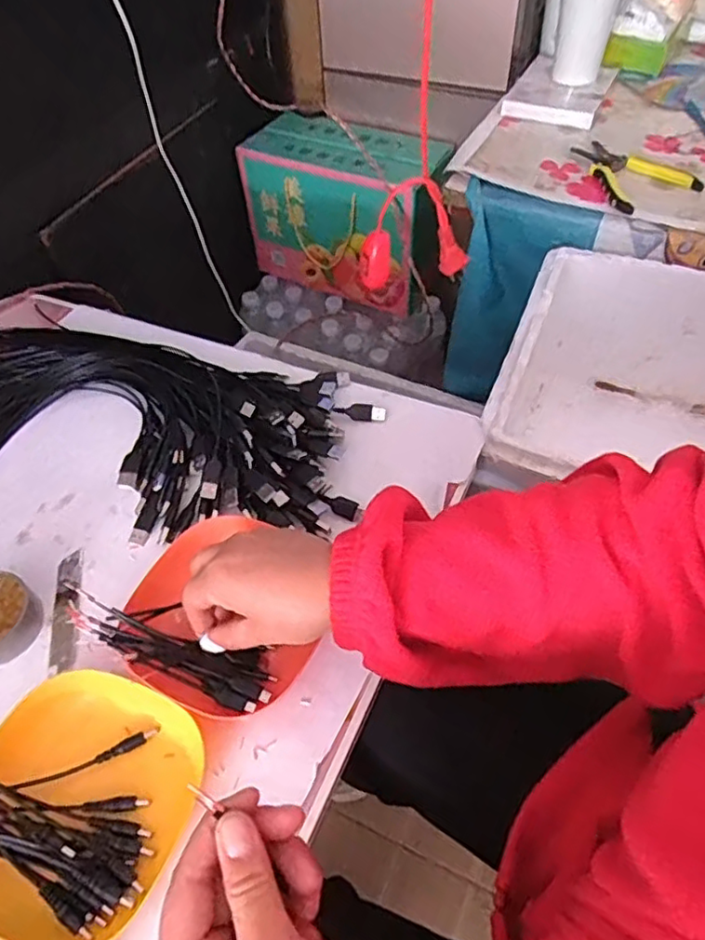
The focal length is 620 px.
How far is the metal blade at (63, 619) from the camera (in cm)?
47.5
